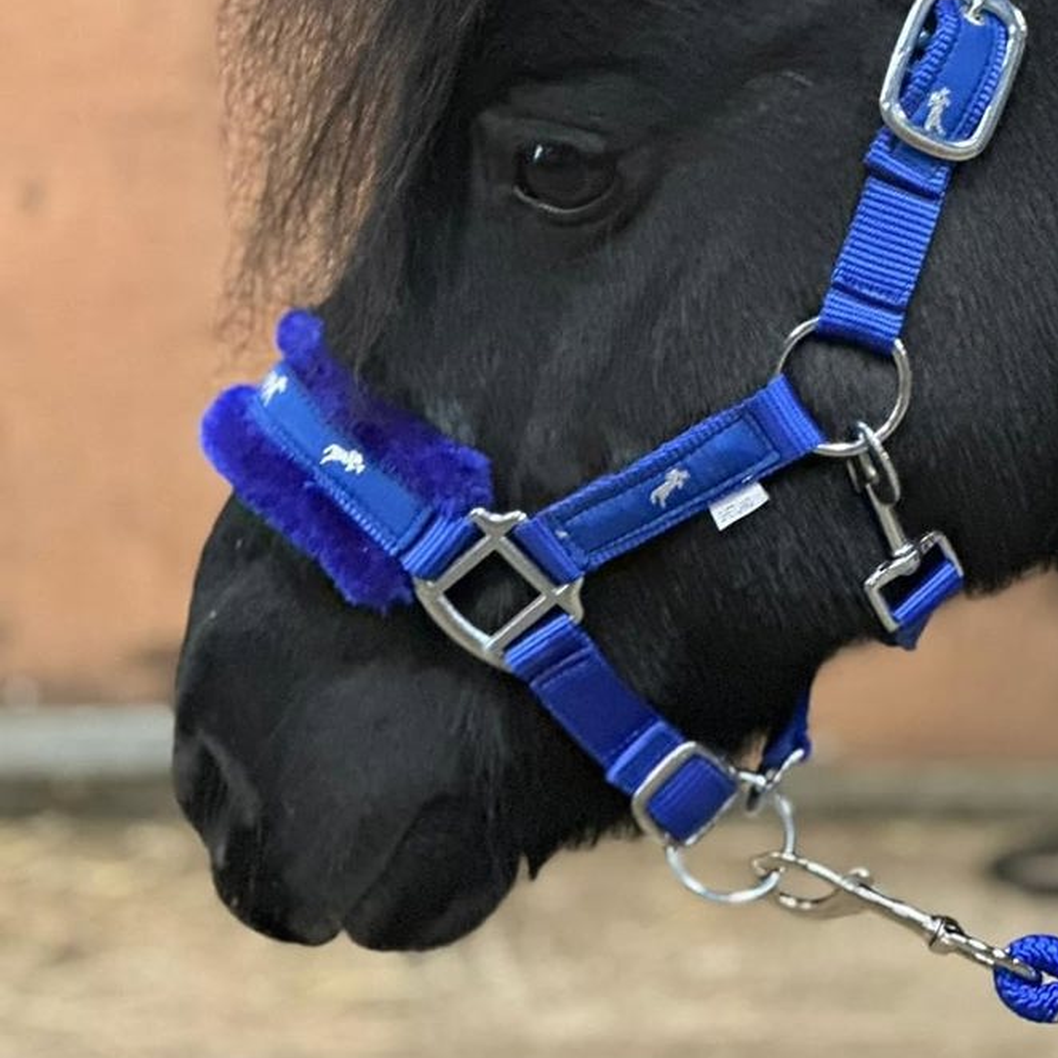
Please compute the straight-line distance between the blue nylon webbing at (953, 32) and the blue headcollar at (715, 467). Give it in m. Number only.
0.134
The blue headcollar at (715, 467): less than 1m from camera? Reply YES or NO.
YES.
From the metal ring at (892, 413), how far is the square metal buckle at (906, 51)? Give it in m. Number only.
0.097
